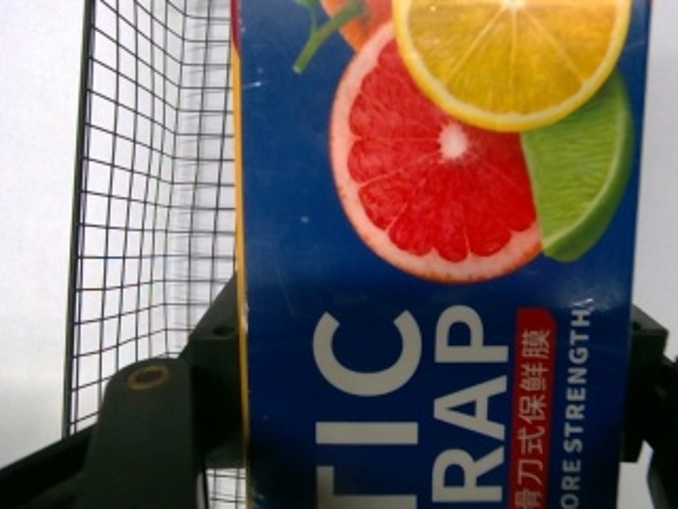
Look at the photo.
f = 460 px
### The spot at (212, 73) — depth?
roughly 25.6 cm

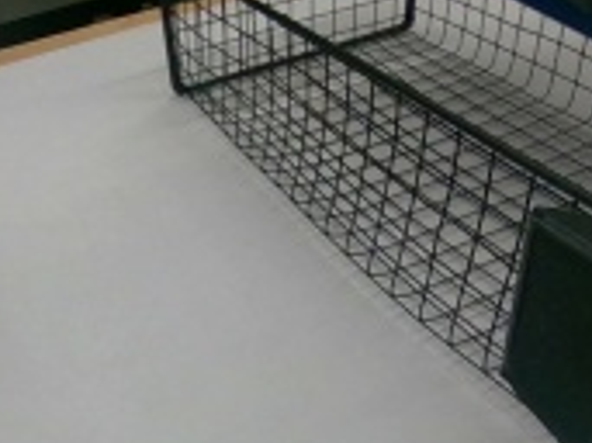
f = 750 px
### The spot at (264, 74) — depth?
roughly 41.4 cm

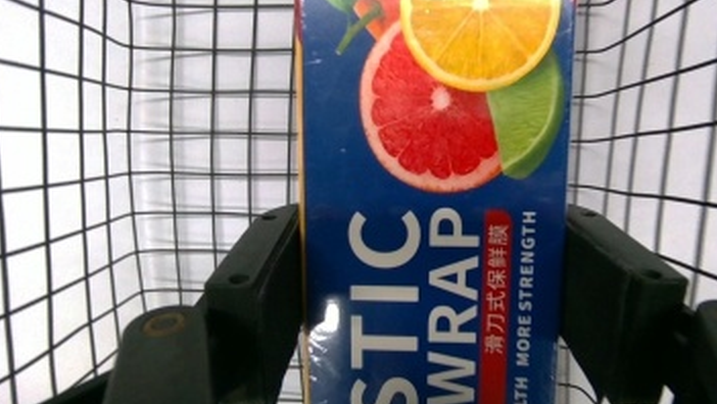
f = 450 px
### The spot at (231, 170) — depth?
roughly 15.0 cm

